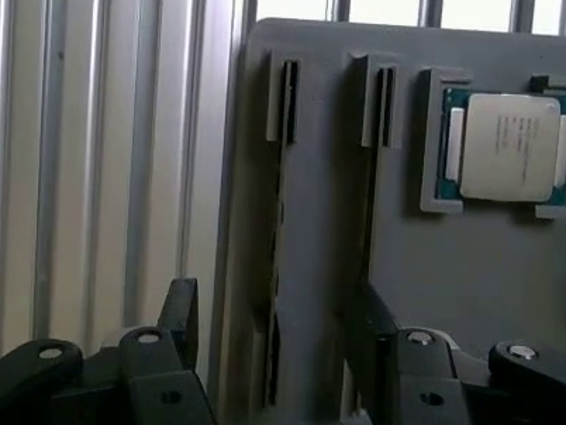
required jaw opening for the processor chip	1.5 in.
